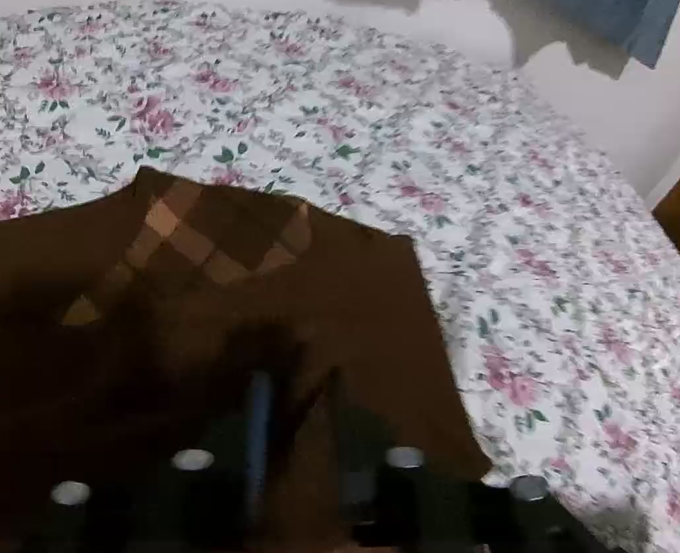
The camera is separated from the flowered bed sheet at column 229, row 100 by 31.2 cm.
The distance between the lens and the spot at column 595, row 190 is 47.6 cm.
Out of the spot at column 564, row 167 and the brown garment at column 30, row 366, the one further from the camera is the spot at column 564, row 167.
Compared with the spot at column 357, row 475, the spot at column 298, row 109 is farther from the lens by 25.2 cm.
